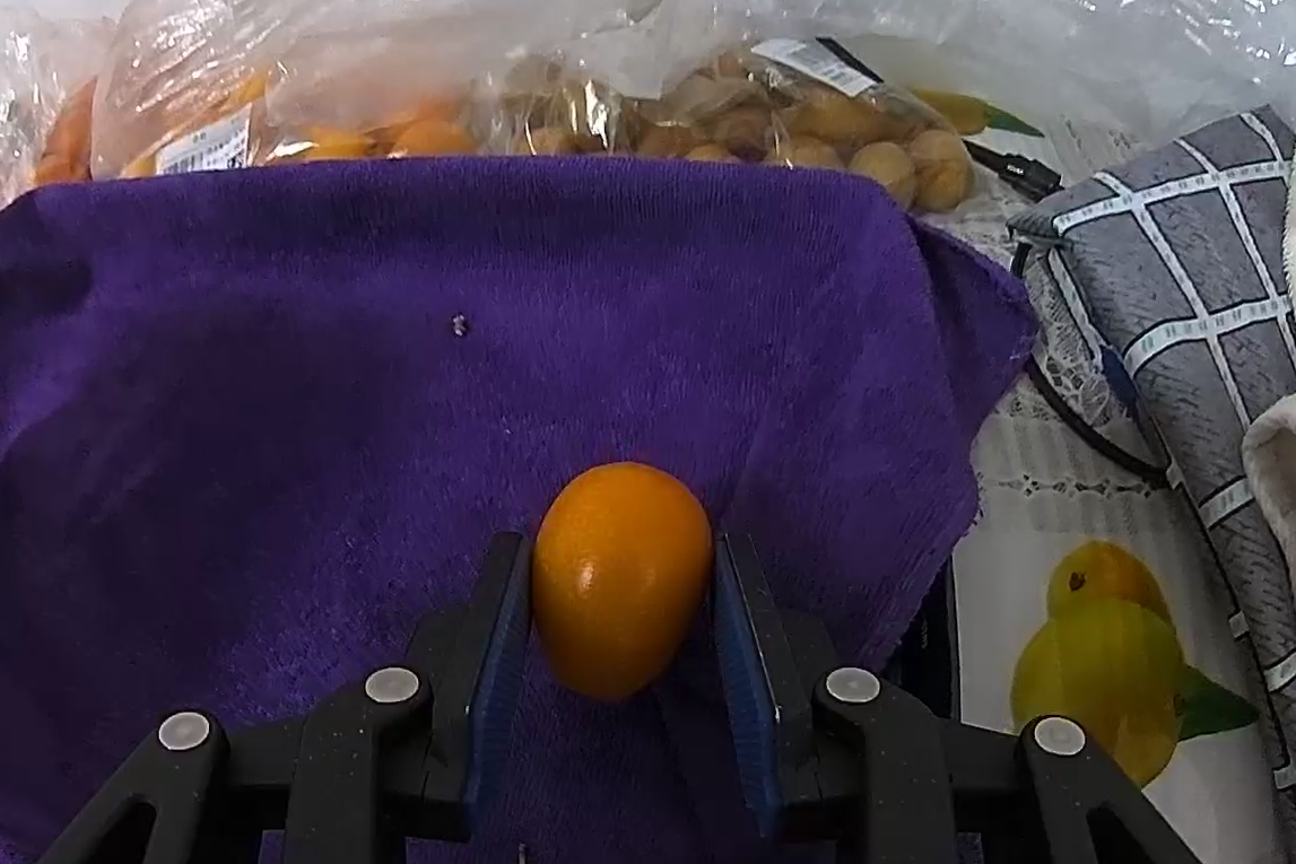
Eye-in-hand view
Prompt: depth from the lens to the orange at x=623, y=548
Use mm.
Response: 107 mm.

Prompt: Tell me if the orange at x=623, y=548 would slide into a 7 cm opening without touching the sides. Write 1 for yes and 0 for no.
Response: 1

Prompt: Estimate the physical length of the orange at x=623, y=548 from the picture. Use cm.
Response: 4.0 cm.

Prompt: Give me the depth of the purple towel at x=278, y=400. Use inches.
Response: 7.0 in.

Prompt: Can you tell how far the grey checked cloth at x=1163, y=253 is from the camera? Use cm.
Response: 14.2 cm.

